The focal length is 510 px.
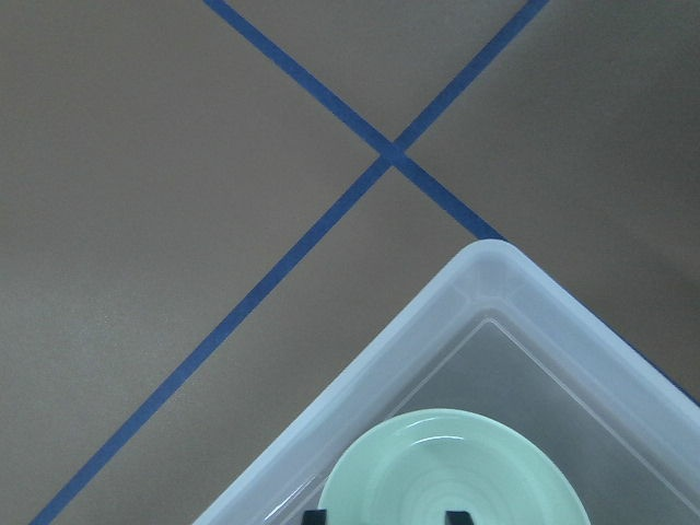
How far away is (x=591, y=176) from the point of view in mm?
277

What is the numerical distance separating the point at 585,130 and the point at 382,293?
145 millimetres

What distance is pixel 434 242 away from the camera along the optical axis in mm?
291

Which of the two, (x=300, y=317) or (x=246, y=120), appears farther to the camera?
(x=246, y=120)

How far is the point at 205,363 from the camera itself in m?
0.311

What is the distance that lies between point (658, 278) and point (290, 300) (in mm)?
199

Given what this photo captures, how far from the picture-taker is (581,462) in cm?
24.9

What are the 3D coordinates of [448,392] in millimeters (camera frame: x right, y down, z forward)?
(52, 67, 271)

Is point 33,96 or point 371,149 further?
point 33,96

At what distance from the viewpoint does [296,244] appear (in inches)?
12.29

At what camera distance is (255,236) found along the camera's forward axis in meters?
0.320

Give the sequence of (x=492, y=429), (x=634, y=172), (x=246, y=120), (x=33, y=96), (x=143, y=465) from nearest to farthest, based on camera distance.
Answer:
(x=492, y=429) → (x=634, y=172) → (x=143, y=465) → (x=246, y=120) → (x=33, y=96)

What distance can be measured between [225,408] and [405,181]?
172 mm

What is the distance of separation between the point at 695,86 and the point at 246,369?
29.6 centimetres

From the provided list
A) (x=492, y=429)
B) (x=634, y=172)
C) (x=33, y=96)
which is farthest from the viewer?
(x=33, y=96)

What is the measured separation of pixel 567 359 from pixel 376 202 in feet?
0.443

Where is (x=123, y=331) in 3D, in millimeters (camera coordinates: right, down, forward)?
(-148, 43, 330)

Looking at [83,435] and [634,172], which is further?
[83,435]

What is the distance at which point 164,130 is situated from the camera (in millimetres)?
355

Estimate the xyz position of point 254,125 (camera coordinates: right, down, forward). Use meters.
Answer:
(-0.064, -0.093, 0.337)

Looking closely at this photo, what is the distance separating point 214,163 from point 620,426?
0.281 m

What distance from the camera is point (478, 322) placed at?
273 mm

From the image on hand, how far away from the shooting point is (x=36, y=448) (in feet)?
1.079
